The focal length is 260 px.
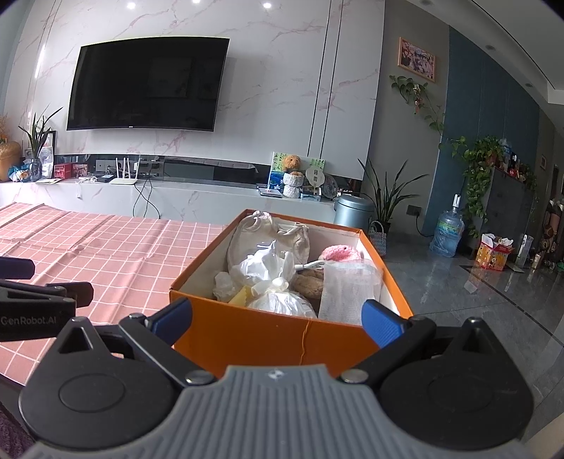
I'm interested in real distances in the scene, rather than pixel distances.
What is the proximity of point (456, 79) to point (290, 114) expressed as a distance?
173.0 cm

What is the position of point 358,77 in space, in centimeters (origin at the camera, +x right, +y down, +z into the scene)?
(61.1, -122.5, 169.2)

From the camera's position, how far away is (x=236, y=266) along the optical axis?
29.5 centimetres

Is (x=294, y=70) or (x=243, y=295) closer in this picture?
(x=243, y=295)

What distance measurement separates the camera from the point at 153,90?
1.44 m

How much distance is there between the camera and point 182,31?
1381 mm

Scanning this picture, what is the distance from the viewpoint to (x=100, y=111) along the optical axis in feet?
4.59

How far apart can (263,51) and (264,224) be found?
1.72m

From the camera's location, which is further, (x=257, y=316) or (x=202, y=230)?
(x=202, y=230)

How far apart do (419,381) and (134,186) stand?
1771 mm

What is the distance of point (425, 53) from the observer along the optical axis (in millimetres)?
1663

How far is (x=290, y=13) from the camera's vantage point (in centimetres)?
144.1

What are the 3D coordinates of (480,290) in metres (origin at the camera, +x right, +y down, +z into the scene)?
(1.481, 0.392, 1.492)

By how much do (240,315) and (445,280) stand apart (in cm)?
186.4

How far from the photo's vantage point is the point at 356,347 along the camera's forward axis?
190 mm

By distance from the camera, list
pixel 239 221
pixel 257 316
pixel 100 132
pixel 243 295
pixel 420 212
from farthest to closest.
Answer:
pixel 420 212 → pixel 100 132 → pixel 239 221 → pixel 243 295 → pixel 257 316

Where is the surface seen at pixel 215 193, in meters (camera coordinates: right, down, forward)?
(-0.400, -0.276, 1.608)

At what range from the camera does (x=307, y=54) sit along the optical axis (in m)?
1.59

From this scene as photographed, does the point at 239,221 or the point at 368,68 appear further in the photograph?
the point at 368,68

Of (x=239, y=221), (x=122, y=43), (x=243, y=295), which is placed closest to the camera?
(x=243, y=295)

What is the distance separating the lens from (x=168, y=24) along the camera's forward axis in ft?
4.38

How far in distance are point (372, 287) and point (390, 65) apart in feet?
7.14

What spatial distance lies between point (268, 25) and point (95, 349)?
6.928ft
